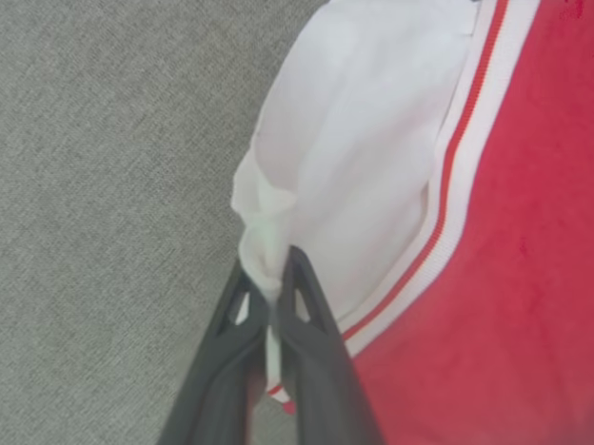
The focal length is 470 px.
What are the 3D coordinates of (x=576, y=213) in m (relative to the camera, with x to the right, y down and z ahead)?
(0.105, -0.003, 0.173)

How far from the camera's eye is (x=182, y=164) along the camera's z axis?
19.1 centimetres

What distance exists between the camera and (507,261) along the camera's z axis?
0.174 m

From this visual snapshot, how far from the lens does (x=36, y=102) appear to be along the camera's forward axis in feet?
0.663

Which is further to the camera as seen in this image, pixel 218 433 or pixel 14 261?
pixel 14 261

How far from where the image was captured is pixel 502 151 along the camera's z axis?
0.560 feet

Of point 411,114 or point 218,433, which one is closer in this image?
point 218,433

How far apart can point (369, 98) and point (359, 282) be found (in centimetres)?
6.6

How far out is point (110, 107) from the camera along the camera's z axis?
0.196 m

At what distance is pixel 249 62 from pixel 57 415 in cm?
17.3

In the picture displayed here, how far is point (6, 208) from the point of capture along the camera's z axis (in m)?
0.204

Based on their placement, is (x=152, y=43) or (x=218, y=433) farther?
(x=152, y=43)

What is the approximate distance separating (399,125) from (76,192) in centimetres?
13.6

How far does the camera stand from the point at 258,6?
187mm

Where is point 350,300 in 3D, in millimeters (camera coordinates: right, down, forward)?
(20, 29, 172)

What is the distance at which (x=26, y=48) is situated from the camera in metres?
0.204

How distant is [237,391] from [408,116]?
0.413ft
